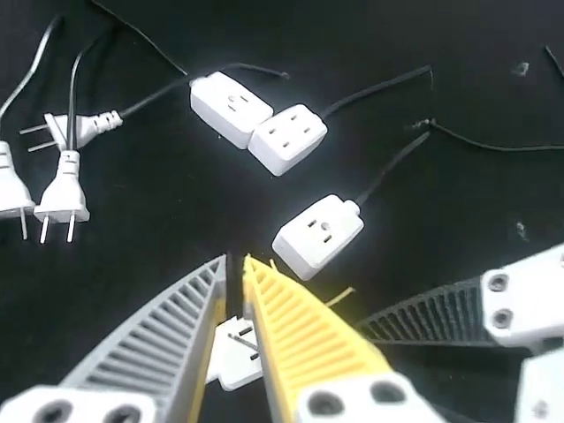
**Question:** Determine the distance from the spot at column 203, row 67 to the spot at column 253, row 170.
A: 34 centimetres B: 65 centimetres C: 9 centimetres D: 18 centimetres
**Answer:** C

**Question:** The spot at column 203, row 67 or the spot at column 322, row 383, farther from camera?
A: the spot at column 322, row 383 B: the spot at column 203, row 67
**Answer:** B

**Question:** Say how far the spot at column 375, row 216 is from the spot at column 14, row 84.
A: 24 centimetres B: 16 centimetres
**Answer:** A

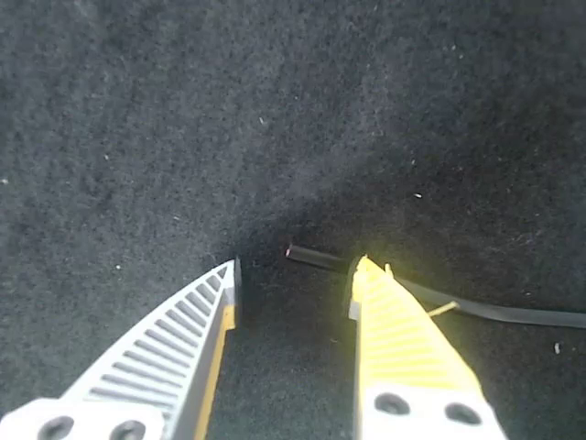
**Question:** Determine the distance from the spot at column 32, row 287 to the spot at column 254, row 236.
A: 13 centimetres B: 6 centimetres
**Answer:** B

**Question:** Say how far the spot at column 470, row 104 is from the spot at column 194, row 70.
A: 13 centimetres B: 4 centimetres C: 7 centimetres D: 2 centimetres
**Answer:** C

